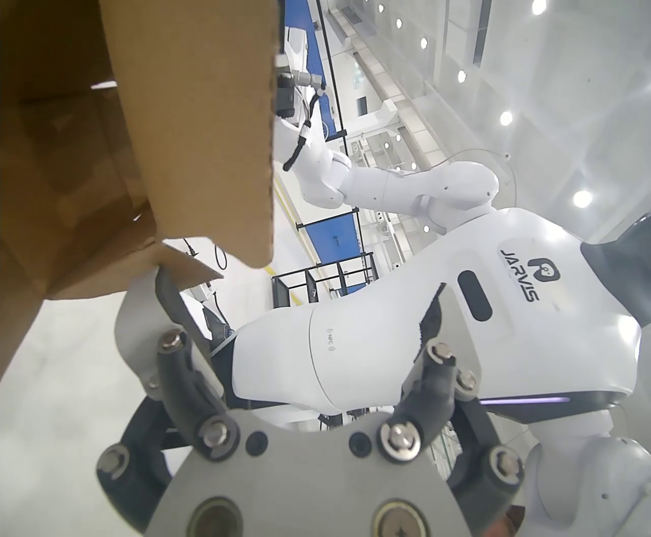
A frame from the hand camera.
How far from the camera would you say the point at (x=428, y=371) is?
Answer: It's about 74 mm away.
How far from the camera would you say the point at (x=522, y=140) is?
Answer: It's about 3394 mm away.
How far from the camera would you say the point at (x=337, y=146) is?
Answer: It's about 3408 mm away.
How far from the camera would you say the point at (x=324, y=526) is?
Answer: It's about 43 mm away.
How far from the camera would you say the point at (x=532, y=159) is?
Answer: It's about 3353 mm away.
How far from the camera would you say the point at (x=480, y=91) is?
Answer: It's about 3723 mm away.
